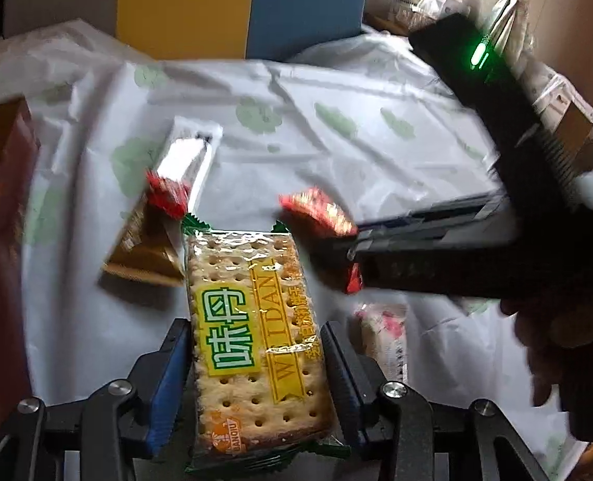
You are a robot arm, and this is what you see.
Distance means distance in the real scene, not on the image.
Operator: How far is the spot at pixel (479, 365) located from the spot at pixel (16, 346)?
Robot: 10.4 in
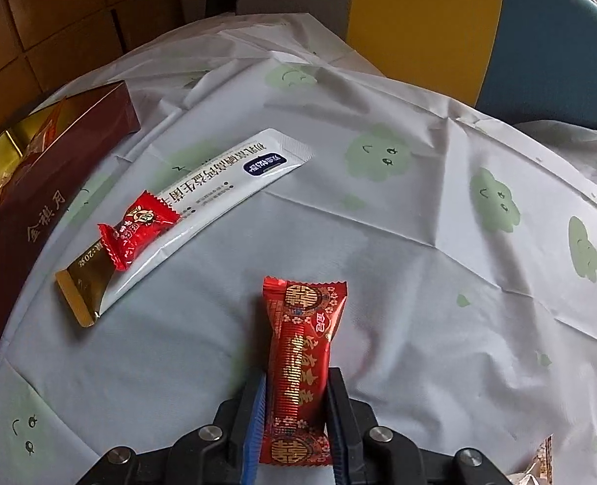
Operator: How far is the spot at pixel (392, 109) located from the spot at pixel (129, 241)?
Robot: 9.1 in
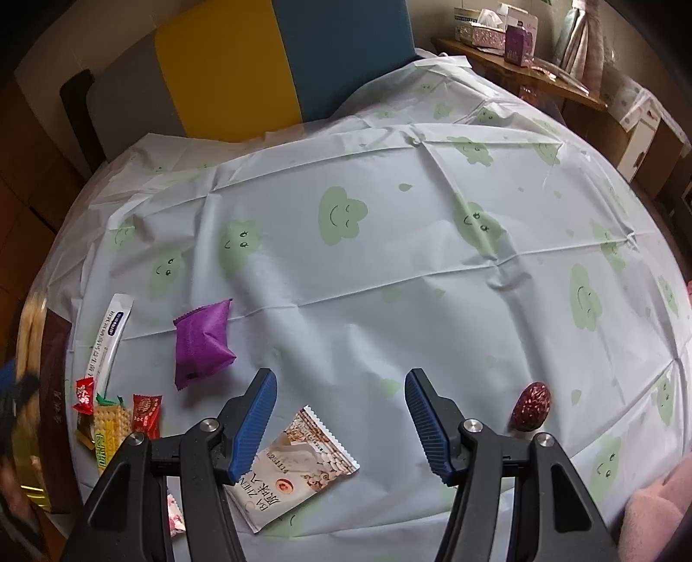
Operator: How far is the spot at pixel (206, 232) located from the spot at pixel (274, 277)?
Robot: 4.1 in
